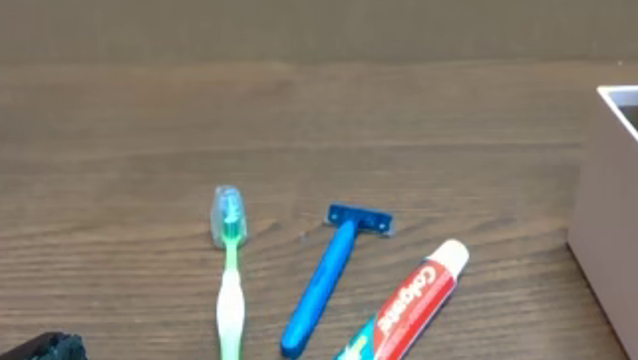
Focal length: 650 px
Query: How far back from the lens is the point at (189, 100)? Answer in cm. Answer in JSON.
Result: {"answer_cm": 55.4}
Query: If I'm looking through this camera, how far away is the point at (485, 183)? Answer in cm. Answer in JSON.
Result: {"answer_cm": 43.1}
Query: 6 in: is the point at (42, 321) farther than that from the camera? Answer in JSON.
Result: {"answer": true}
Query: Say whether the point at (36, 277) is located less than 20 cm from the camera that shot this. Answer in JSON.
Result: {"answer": false}
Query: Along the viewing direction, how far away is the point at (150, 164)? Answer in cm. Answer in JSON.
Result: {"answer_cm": 47.1}
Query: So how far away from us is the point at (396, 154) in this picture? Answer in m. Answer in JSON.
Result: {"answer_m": 0.468}
